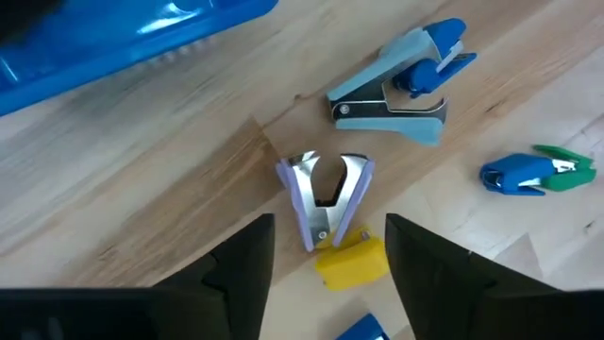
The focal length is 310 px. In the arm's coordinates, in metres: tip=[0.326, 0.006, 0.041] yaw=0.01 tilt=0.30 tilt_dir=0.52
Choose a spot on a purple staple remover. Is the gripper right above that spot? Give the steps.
Purple staple remover: at (324, 216)
Spot straight below the gripper: (306, 200)
Offset right in the picture ≈ 0.010 m
Offset up in the picture ≈ -0.010 m
Picture right, in the arm's axes = (cos(yaw), sin(yaw)) = (cos(0.01), sin(0.01)) = (1.000, 0.010)
Picture up, in the arm's axes = (-sin(yaw), cos(yaw)) = (-0.010, 1.000)
Move = offset right × picture right + offset up × picture up = 0.010 × (1.000, 0.010) + (-0.010) × (-0.010, 1.000) = (0.010, -0.010) m
Goal = tip + move = (0.326, 0.006) + (0.010, -0.010) = (0.336, -0.004) m
Length of the move = √(0.010² + (-0.010)²) = 0.014 m
Lined up (within 0.02 m)? 0.014 < 0.02, so yes
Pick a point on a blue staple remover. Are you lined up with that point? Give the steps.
Blue staple remover: at (514, 173)
Spot straight below the gripper: (306, 200)
Offset right in the picture ≈ 0.127 m
Offset up in the picture ≈ 0.005 m
Picture right, in the arm's axes = (cos(yaw), sin(yaw)) = (cos(0.01), sin(0.01)) = (1.000, 0.010)
Picture up, in the arm's axes = (-sin(yaw), cos(yaw)) = (-0.010, 1.000)
Move = offset right × picture right + offset up × picture up = 0.127 × (1.000, 0.010) + 0.005 × (-0.010, 1.000) = (0.127, 0.006) m
Goal = tip + move = (0.326, 0.006) + (0.127, 0.006) = (0.453, 0.012) m
Length of the move = √(0.127² + 0.006²) = 0.127 m
Lined up (within 0.02 m)? 0.127 ≥ 0.02, so no
